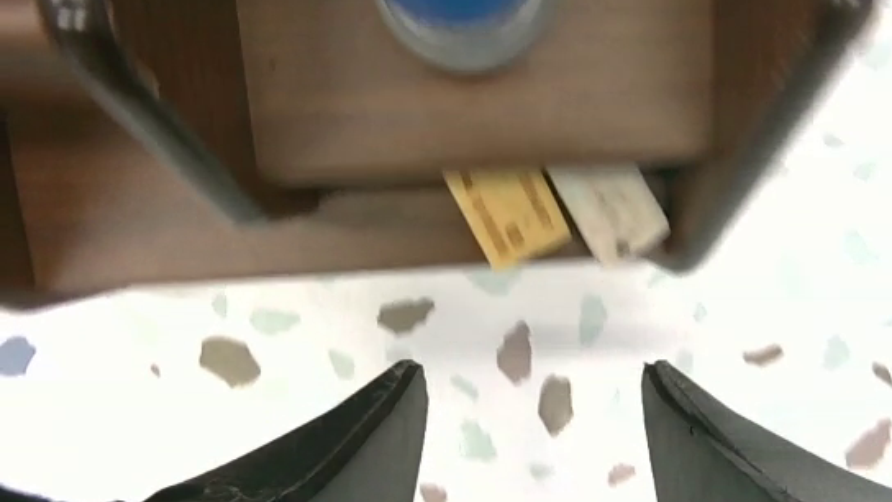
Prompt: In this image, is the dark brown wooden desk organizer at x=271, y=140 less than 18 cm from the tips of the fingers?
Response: Yes

